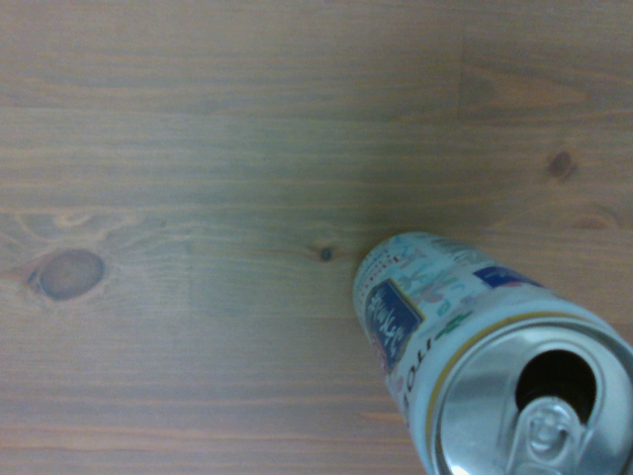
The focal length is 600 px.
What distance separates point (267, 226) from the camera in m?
0.26

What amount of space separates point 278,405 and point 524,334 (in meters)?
0.16

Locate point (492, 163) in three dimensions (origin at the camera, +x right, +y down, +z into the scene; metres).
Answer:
(0.078, -0.031, 0.269)

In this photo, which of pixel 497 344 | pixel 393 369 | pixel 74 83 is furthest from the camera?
pixel 74 83

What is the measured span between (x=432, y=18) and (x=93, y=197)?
0.17 meters

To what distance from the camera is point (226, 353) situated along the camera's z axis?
26.9cm

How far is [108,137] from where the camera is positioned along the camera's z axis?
256mm

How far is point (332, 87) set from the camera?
0.26 m

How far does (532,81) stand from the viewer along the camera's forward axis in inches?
10.48

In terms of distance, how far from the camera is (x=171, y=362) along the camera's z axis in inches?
10.56

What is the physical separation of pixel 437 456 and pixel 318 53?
0.18 metres

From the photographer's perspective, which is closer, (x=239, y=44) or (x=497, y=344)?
(x=497, y=344)

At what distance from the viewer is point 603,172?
0.27 meters

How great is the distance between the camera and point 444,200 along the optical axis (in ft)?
0.88

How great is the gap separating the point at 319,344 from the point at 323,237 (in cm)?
4.9

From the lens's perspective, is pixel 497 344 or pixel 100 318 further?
pixel 100 318

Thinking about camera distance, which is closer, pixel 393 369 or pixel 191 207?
pixel 393 369

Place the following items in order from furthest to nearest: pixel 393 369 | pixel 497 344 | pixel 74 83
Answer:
pixel 74 83 → pixel 393 369 → pixel 497 344

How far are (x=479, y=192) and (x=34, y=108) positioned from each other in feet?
0.64

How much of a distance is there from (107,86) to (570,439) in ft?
0.71

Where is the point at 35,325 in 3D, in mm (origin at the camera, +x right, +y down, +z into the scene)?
(-122, 40, 262)

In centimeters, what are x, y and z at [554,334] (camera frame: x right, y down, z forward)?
(5.3, 2.3, 13.5)

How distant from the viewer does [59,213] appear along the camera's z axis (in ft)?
0.84
